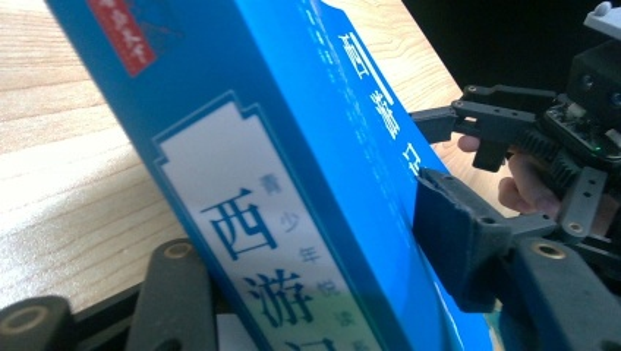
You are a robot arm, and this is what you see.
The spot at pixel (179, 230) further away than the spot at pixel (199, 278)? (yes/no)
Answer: Yes.
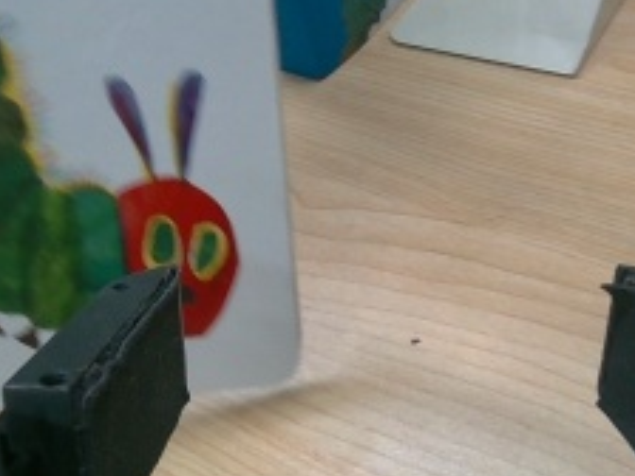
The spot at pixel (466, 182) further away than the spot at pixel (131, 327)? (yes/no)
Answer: Yes.
